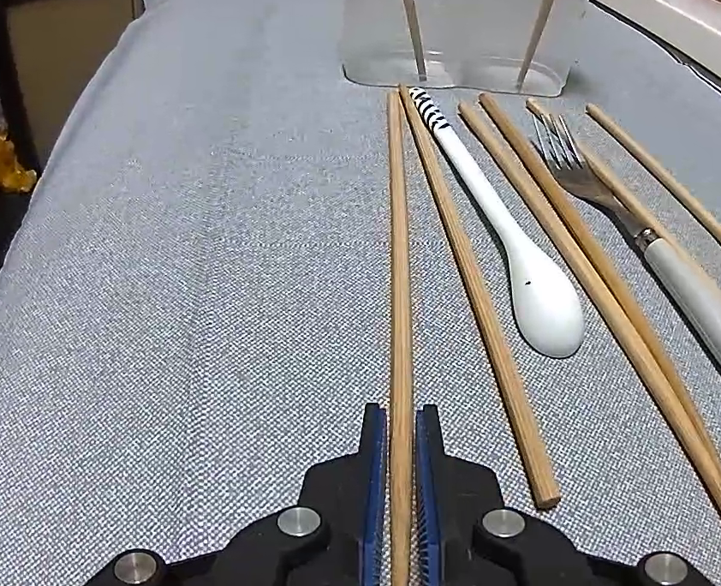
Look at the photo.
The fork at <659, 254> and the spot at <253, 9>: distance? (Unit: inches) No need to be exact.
15 inches
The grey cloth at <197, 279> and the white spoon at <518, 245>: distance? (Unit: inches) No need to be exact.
4 inches
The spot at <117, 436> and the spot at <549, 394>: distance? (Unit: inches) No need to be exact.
5 inches
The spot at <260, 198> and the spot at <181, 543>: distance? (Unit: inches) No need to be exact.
5 inches
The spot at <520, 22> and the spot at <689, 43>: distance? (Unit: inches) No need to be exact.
10 inches
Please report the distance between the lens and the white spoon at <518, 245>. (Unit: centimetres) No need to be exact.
17 centimetres
